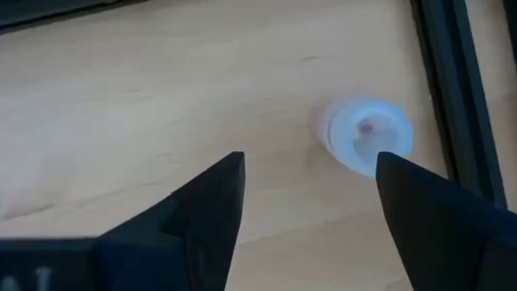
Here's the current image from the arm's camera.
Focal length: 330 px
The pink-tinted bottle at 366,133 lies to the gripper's right.
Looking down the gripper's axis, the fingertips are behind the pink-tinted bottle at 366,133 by 2.8 centimeters.
